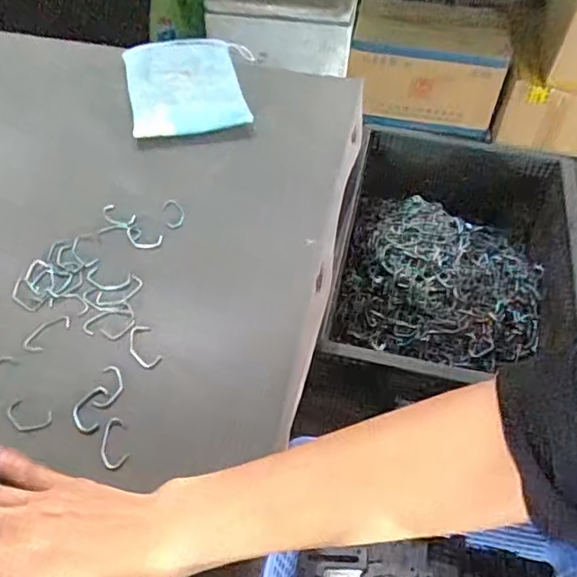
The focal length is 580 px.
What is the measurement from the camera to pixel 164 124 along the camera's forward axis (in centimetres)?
57.7

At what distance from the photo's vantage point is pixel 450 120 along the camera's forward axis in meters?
1.746

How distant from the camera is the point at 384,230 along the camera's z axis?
0.645 metres

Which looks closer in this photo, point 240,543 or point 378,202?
point 240,543

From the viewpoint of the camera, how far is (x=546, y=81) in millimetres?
1662

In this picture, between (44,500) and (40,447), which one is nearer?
(44,500)

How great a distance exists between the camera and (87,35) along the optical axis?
7.036 feet

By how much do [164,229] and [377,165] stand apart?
313 mm

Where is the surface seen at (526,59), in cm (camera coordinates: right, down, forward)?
(67.7, -65.2, 164.2)

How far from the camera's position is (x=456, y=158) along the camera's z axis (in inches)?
27.84

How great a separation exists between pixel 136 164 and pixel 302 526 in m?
0.392

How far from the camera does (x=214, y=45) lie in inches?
26.07

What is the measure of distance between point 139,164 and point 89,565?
0.383 meters

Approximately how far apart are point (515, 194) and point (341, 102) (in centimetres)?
25.2

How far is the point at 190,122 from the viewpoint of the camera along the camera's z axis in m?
0.581

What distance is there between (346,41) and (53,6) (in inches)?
49.42

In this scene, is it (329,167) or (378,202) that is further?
(378,202)

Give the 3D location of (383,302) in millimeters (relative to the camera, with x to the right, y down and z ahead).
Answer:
(101, 15, 614)

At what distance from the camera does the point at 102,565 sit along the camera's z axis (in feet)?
0.941

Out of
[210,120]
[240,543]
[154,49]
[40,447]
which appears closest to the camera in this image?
[240,543]

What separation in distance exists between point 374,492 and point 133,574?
0.129 meters

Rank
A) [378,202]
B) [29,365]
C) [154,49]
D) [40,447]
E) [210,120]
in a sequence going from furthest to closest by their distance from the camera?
[378,202], [154,49], [210,120], [29,365], [40,447]

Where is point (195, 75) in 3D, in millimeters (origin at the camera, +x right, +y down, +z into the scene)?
(-100, -228, 618)
